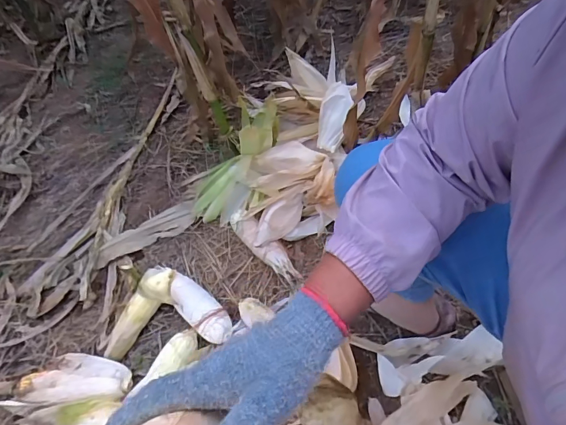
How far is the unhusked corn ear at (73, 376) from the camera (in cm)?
77.9
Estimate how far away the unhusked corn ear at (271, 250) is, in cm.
92.6
